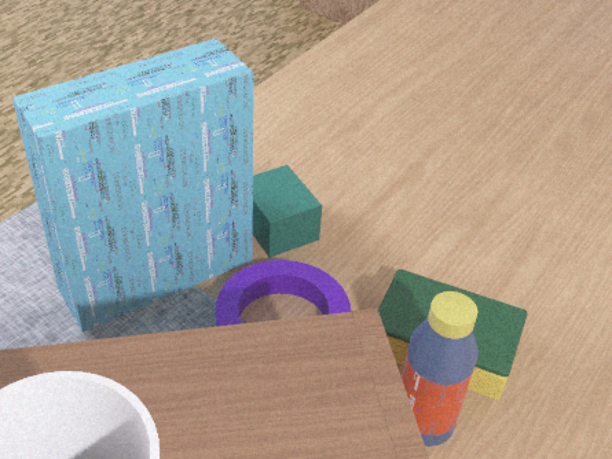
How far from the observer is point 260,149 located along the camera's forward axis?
0.854 metres

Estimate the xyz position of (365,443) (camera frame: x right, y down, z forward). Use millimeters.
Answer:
(29, 105, 390)

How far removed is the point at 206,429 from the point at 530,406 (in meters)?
0.328

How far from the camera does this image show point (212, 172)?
626mm

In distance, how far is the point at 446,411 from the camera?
566 millimetres

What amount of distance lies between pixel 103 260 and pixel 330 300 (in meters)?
0.190

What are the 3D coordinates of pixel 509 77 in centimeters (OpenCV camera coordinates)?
(24.8, -18.6, 98.3)

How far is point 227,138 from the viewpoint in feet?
2.012

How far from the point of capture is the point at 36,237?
733 millimetres

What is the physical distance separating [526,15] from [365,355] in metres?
0.809

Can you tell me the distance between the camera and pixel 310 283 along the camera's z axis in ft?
2.224

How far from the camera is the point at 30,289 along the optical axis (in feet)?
2.246

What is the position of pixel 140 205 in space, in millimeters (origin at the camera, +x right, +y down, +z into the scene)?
(-128, -19, 603)

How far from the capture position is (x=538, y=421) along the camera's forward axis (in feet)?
2.027

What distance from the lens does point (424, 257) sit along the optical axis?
2.438 ft
